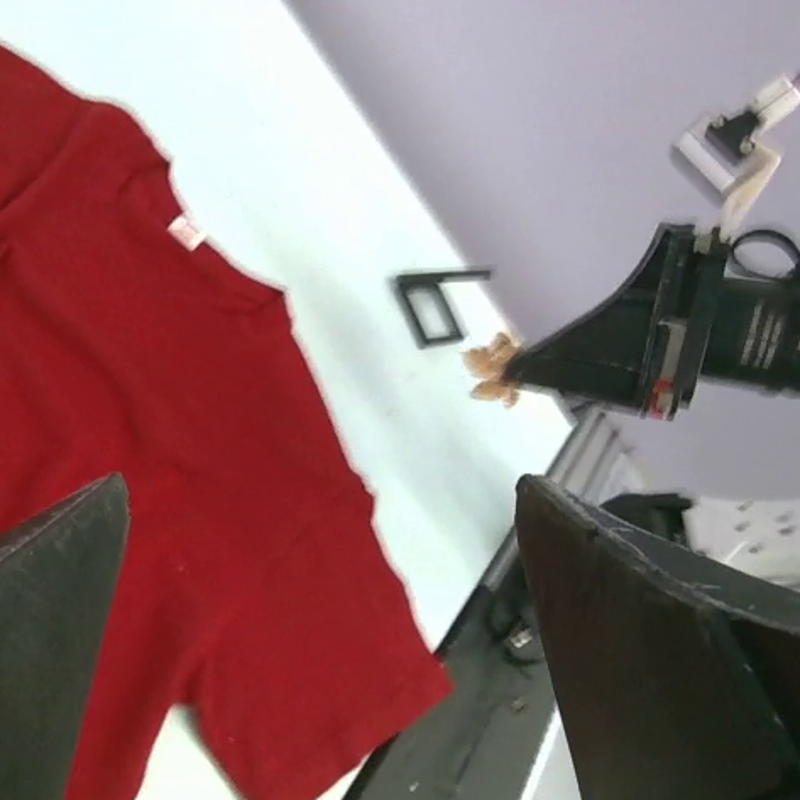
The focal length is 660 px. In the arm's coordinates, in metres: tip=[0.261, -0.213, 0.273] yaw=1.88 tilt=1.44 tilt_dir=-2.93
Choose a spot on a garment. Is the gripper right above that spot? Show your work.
Garment: pixel (4, 337)
Spot straight below the gripper: (12, 656)
Gap right in the image: about -0.046 m
Gap up in the image: about 0.176 m
Image right, in the arm's axes = (cos(yaw), sin(yaw)) = (cos(1.88), sin(1.88)) = (-0.304, 0.953)
Image up, in the arm's axes = (-sin(yaw), cos(yaw)) = (-0.953, -0.304)
Move = gap right * image right + gap up * image up = -0.046 * (-0.304, 0.953) + 0.176 * (-0.953, -0.304) = (-0.154, -0.097) m
New position = tip + move = (0.261, -0.213) + (-0.154, -0.097) = (0.107, -0.310) m
Length of the move = sqrt((-0.154)^2 + (-0.097)^2) = 0.182 m
Lined up (within 0.02 m)? 0.182 >= 0.02, so no
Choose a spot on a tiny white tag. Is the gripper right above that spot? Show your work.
Tiny white tag: pixel (183, 229)
Spot straight below the gripper: (12, 656)
Gap right in the image: about 0.052 m
Gap up in the image: about 0.321 m
Image right, in the arm's axes = (cos(yaw), sin(yaw)) = (cos(1.88), sin(1.88)) = (-0.304, 0.953)
Image up, in the arm's axes = (-sin(yaw), cos(yaw)) = (-0.953, -0.304)
Move = gap right * image right + gap up * image up = 0.052 * (-0.304, 0.953) + 0.321 * (-0.953, -0.304) = (-0.322, -0.048) m
New position = tip + move = (0.261, -0.213) + (-0.322, -0.048) = (-0.061, -0.261) m
Length of the move = sqrt((-0.322)^2 + (-0.048)^2) = 0.326 m
Lined up (within 0.02 m)? 0.326 >= 0.02, so no
